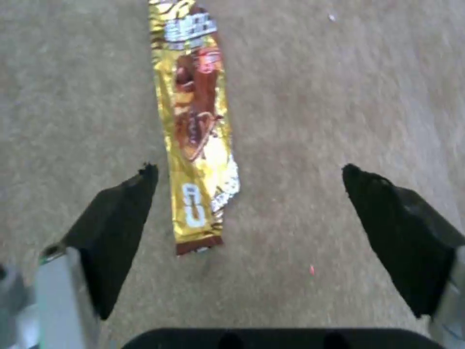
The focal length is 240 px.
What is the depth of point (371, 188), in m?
0.101
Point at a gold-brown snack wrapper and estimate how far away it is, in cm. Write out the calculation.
Location: (186, 54)
Edges: (163, 127), (228, 119)
Apparent span = sqrt((228 - 163)^2 + (127 - 119)^2) = 65 px
True span: about 6.8 cm
Depth = focal length * true span / apparent span = 240 * 6.8 / 65 = 25.1 cm
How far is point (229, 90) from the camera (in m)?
0.260
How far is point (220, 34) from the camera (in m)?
0.267
